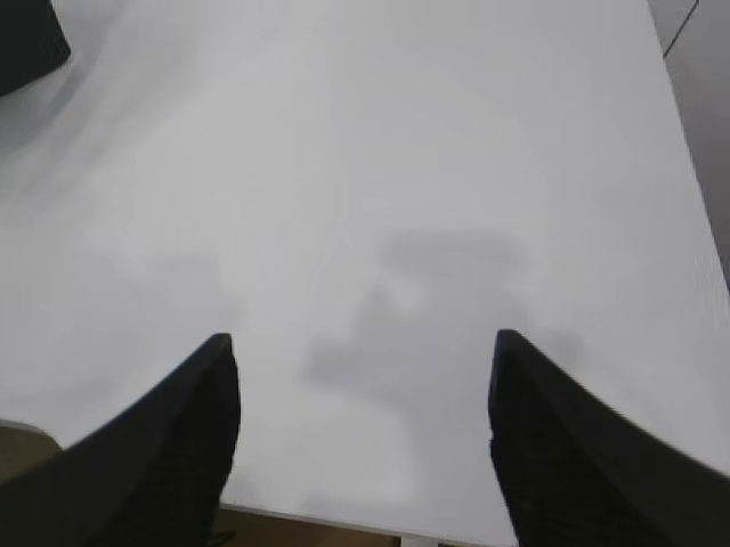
Question: Estimate the camera's range to the surface at (14, 414).
(1) 333 mm
(2) 173 mm
Answer: (1) 333 mm

Question: How far does the surface at (160, 131) lie from the point of view of this shot?
(1) 466 mm
(2) 714 mm
Answer: (1) 466 mm

Question: the depth at the surface at (243, 203)?
(1) 189 mm
(2) 286 mm
(3) 432 mm
Answer: (3) 432 mm

Question: Report the point-to-point distance between the surface at (160, 131) and the surface at (543, 309).
(1) 648 mm
(2) 2414 mm
(3) 1250 mm
(4) 335 mm
Answer: (4) 335 mm

Question: Could you figure out which of the surface at (543, 309) and the surface at (183, 145) is farther away?
(1) the surface at (183, 145)
(2) the surface at (543, 309)
Answer: (1) the surface at (183, 145)

